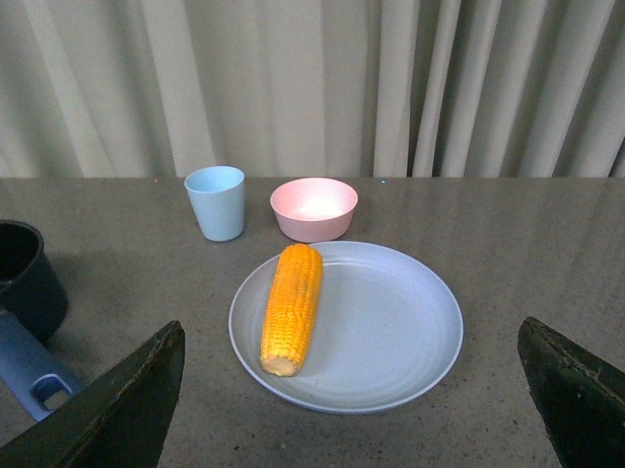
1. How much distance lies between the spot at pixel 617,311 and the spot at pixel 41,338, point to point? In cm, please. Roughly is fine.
My estimate is 60 cm.
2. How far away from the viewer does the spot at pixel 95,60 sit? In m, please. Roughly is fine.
The camera is 0.62 m from the spot at pixel 95,60.
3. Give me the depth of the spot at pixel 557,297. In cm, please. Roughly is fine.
It's roughly 45 cm from the lens.
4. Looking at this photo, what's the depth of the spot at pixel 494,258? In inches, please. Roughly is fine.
Approximately 20 in.
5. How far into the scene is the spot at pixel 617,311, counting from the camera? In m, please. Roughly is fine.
Its depth is about 0.43 m.
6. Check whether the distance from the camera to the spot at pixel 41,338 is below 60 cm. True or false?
True
